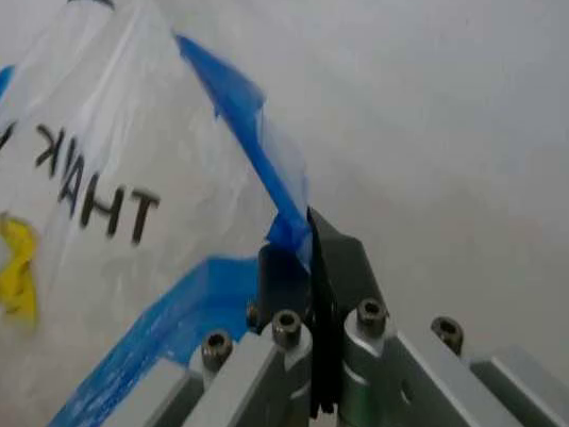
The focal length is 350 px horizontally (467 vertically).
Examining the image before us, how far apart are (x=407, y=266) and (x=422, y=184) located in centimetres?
6.6

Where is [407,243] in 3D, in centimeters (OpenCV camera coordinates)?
(12.7, 2.3, 36.4)

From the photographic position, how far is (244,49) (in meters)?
0.350

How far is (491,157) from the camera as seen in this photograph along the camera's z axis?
0.330 metres

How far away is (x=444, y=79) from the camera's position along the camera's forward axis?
12.55 inches

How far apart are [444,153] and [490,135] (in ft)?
0.131

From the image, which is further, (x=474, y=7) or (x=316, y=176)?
(x=316, y=176)

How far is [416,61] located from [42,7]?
16.24 inches

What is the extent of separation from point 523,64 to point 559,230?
0.126 m

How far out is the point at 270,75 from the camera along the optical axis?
1.157 feet

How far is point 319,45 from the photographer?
1.093ft

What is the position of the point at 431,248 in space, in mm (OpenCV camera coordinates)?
(150, 27, 361)

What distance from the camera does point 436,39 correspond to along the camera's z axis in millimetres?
311

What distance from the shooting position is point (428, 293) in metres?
0.369

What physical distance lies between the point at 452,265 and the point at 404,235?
53 mm

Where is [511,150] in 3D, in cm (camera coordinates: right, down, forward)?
(20.6, -4.3, 32.5)

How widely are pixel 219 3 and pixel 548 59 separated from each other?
0.959ft

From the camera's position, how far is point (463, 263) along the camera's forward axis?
1.175 ft

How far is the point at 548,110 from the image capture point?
1.012 feet
